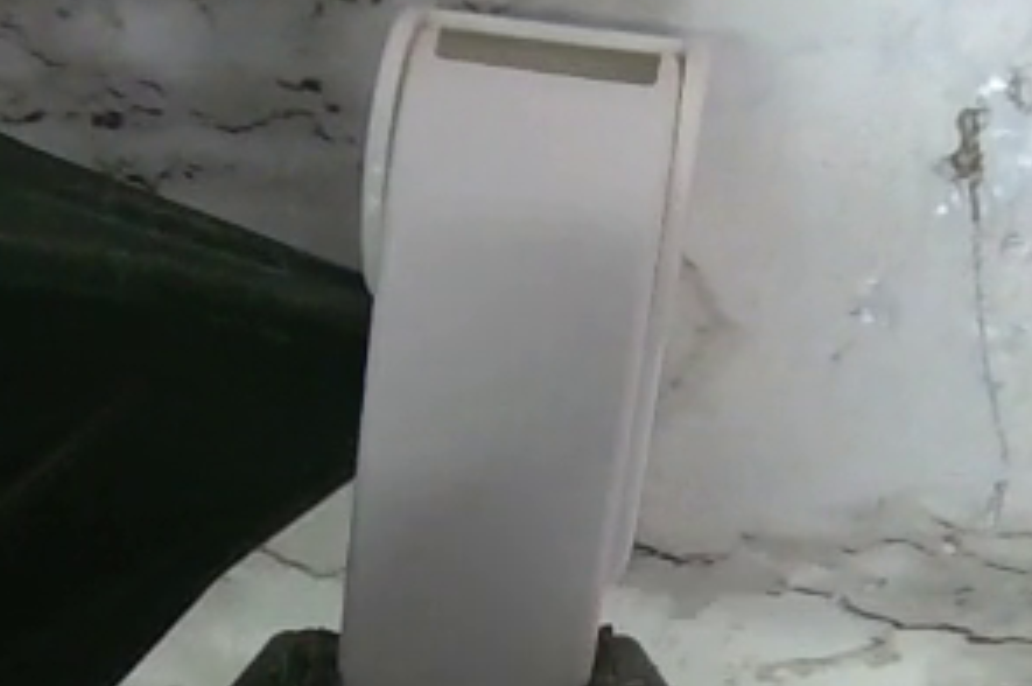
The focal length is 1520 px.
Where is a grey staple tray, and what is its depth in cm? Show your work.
Position in the image: (519, 390)
Opposite edges: (361, 428), (646, 462)
Size in the image = √((646 - 361)² + (462 - 428)²) = 287 px
True size ≈ 2.4 cm
Depth = focal length · true size / size in the image = 1520 · 2.4 / 287 = 12.7 cm
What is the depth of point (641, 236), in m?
0.119
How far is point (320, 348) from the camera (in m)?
0.132
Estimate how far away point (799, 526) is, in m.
0.164
